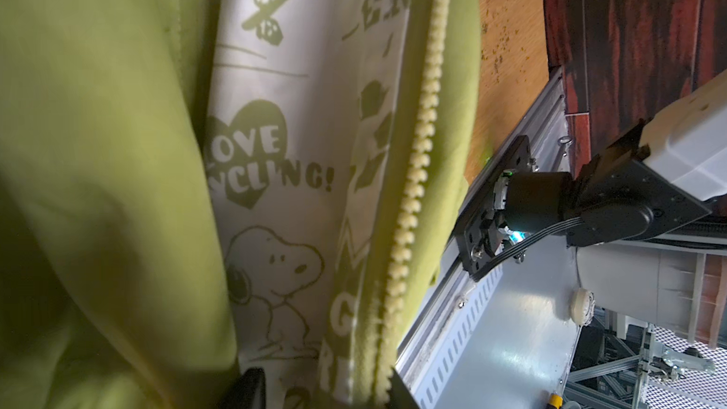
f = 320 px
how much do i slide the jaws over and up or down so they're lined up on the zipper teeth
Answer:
16 millimetres right, then 16 millimetres up.
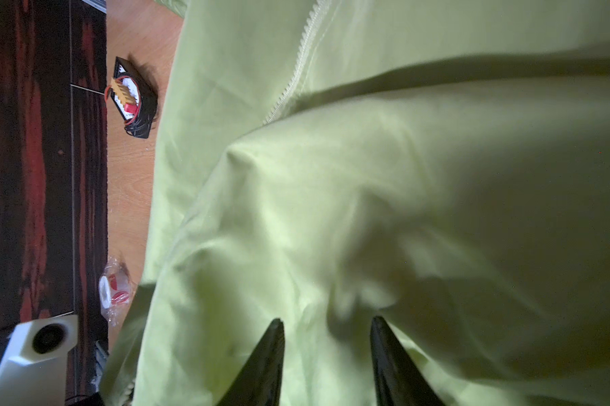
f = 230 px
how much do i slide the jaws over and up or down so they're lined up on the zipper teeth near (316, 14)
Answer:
2 millimetres left, then 114 millimetres up.
